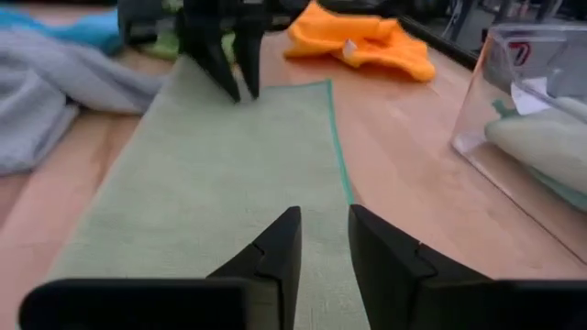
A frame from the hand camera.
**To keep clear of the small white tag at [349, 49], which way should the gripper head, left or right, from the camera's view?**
left

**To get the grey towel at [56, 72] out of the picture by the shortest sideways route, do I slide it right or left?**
left

